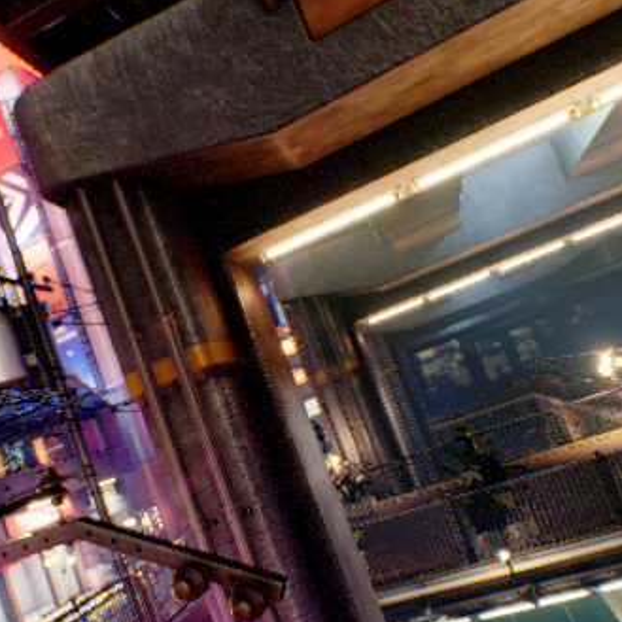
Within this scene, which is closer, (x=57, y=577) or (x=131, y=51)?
(x=131, y=51)

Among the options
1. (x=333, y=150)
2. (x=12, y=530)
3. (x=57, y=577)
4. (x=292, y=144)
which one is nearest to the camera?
(x=292, y=144)

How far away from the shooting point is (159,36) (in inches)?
317

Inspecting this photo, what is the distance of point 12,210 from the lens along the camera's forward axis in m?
33.8

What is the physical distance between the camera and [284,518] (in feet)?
26.6

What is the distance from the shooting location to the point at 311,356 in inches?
868

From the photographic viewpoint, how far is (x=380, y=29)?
749 cm

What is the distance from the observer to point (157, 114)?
26.1ft

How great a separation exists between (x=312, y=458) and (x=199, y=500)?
205 centimetres

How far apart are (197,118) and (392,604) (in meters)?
9.22

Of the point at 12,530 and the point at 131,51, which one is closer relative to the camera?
the point at 131,51

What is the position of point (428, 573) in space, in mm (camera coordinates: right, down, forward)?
(2146, 4926, 11096)

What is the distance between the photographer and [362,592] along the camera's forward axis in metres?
8.90

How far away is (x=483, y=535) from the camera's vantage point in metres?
11.1

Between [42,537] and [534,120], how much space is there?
27.7ft

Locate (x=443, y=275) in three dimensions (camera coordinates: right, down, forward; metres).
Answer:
(4.48, -1.10, 22.34)

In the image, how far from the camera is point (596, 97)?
9.15m

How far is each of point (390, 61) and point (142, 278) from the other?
3996mm

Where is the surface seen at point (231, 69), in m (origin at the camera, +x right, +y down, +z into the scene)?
(-1.03, -2.92, 7.81)

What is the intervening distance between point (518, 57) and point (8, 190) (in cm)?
3254

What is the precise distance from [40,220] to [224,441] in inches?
1173

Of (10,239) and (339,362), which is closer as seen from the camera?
(10,239)

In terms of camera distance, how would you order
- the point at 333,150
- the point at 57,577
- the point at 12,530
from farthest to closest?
the point at 57,577, the point at 12,530, the point at 333,150
